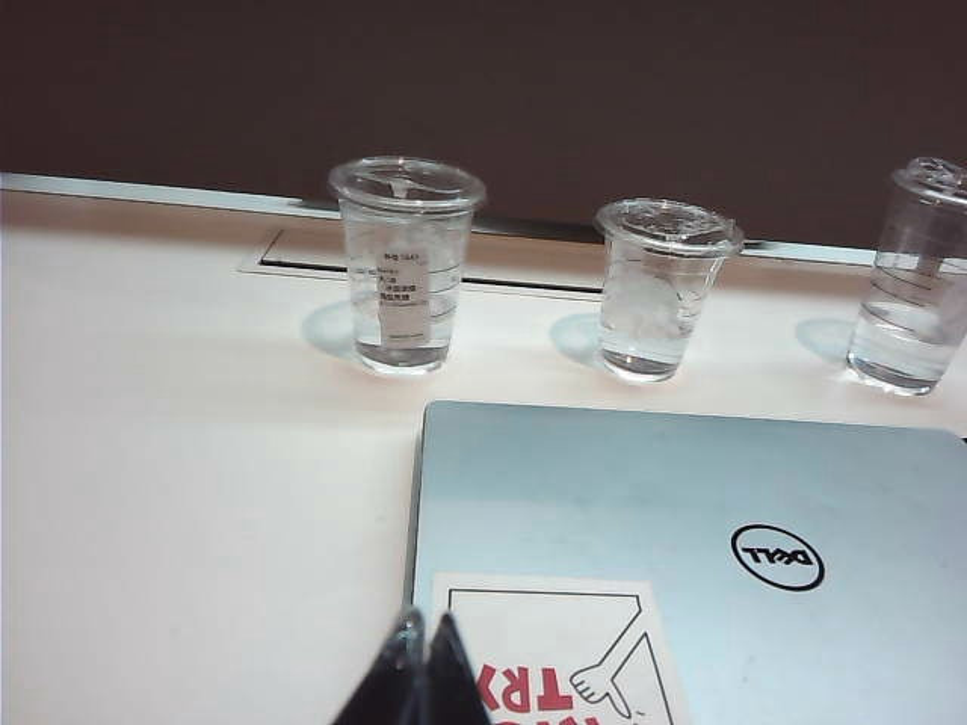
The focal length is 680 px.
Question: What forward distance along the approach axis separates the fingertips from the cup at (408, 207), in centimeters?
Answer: 32.3 cm.

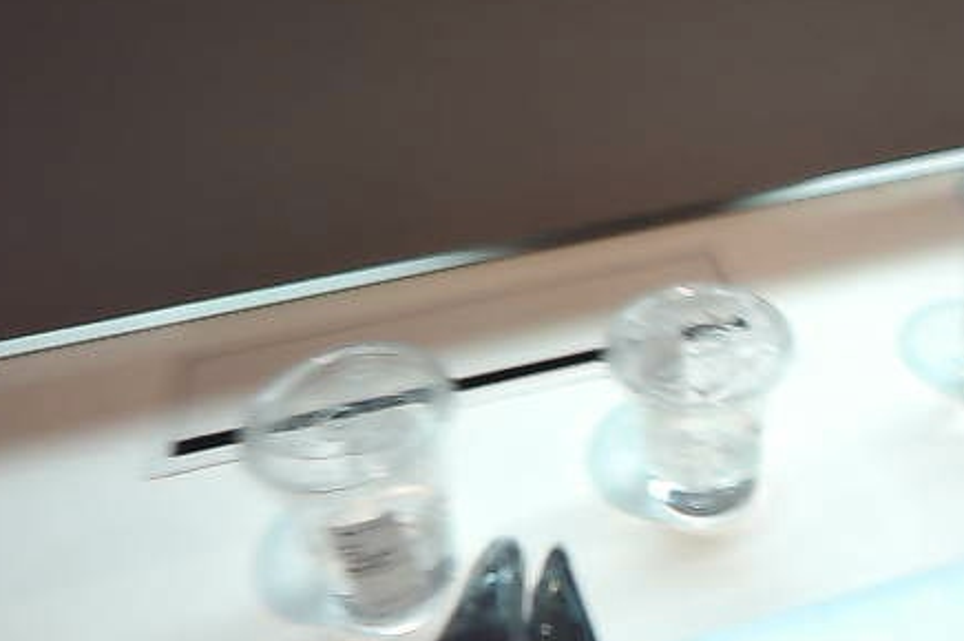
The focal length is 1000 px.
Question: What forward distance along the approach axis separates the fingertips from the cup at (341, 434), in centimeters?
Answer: 27.9 cm.

